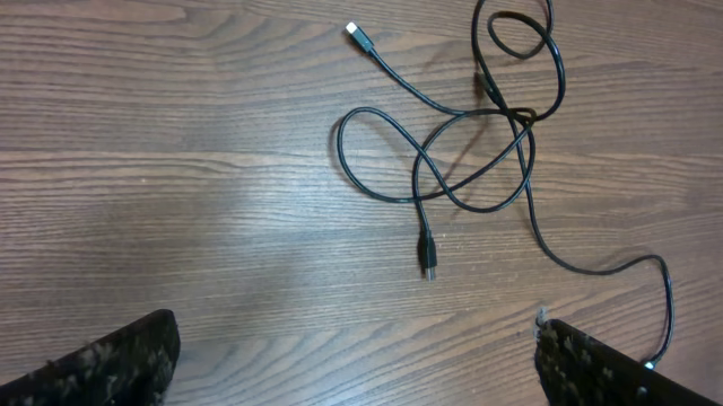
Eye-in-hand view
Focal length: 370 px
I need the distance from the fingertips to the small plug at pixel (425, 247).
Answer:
around 27.2cm
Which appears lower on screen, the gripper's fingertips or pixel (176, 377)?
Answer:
pixel (176, 377)
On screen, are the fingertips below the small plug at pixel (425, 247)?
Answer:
yes
